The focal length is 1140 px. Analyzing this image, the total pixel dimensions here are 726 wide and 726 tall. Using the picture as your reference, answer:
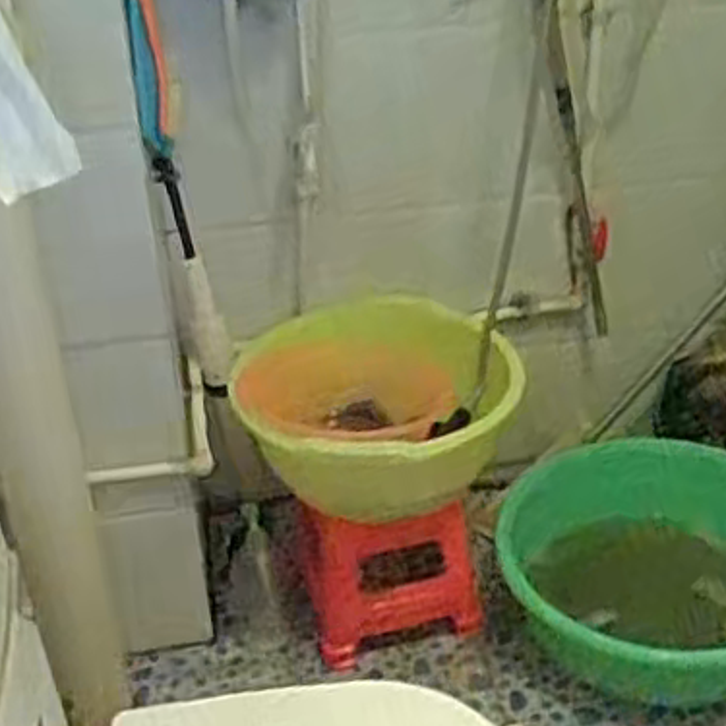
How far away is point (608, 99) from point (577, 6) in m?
0.20

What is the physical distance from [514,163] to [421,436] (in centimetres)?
59.8

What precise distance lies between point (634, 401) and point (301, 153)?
945mm

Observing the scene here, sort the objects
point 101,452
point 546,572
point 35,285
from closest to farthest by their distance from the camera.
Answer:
point 35,285 < point 101,452 < point 546,572

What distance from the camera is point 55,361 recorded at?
5.447ft

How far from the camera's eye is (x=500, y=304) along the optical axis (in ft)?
7.36

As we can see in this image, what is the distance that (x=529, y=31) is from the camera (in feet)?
6.34

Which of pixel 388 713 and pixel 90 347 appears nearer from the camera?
pixel 388 713

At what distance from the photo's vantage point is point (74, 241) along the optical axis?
5.213 feet

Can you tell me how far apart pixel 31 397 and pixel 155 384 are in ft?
0.65

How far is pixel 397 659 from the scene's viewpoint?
6.593 feet

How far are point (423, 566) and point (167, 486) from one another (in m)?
0.52

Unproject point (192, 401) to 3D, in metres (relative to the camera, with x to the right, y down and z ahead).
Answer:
(-0.282, 0.065, 1.897)

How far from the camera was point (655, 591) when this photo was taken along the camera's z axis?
2.02 m

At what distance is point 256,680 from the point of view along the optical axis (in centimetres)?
202.1

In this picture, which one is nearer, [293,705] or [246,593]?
[293,705]

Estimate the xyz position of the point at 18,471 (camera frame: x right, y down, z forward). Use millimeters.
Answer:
(-524, 165, 1741)

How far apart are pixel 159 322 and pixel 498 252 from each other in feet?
2.35

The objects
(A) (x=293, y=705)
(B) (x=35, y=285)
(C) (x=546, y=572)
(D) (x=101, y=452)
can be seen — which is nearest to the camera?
(A) (x=293, y=705)

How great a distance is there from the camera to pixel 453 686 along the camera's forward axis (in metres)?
1.96

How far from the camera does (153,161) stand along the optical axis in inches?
68.93

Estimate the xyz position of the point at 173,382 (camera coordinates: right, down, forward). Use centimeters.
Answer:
(-30.3, 3.1, 183.1)

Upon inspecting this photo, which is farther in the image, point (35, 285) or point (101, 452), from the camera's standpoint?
point (101, 452)
